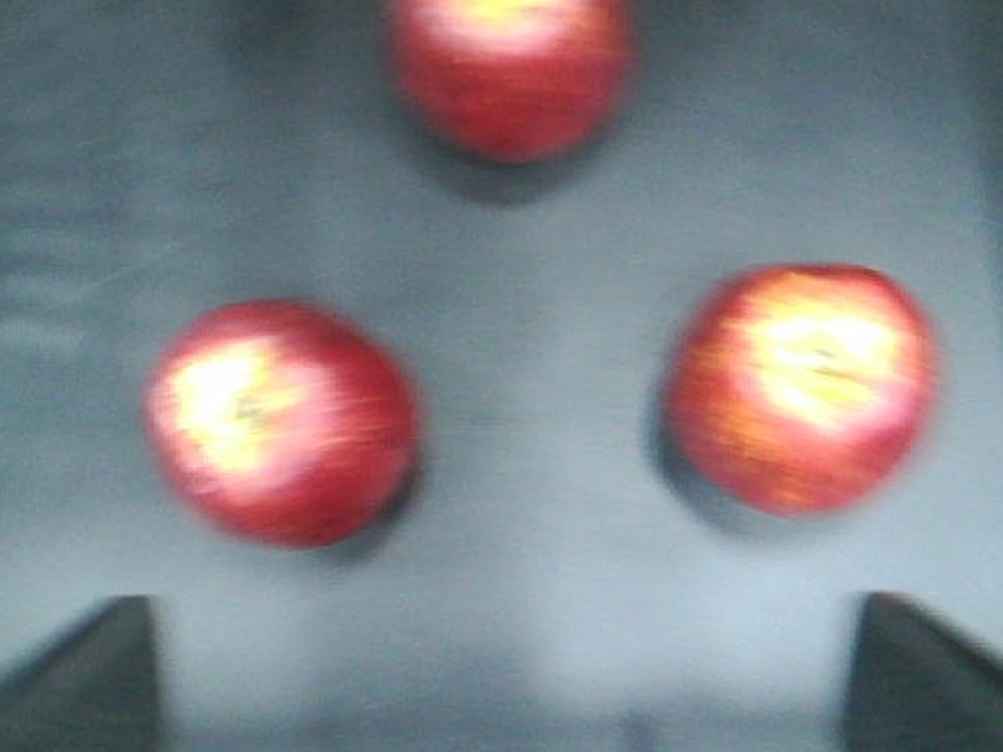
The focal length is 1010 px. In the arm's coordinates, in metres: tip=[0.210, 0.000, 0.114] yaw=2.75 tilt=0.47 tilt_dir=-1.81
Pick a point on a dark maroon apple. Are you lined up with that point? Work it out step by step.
Dark maroon apple: at (512, 53)
Spot straight below the gripper: (533, 575)
Offset right in the picture: about -0.007 m
Offset up in the picture: about 0.142 m
Picture right, in the arm's axes = (cos(yaw), sin(yaw)) = (cos(2.75), sin(2.75)) = (-0.924, 0.382)
Picture up, in the arm's axes = (-sin(yaw), cos(yaw)) = (-0.382, -0.924)
Move = offset right * picture right + offset up * picture up = -0.007 * (-0.924, 0.382) + 0.142 * (-0.382, -0.924) = (-0.048, -0.134) m
Target = tip + move = (0.210, 0.000) + (-0.048, -0.134) = (0.162, -0.134) m
Distance to move = sqrt((-0.048)^2 + (-0.134)^2) = 0.142 m
Lined up (within 0.02 m)? 0.142 >= 0.02, so no
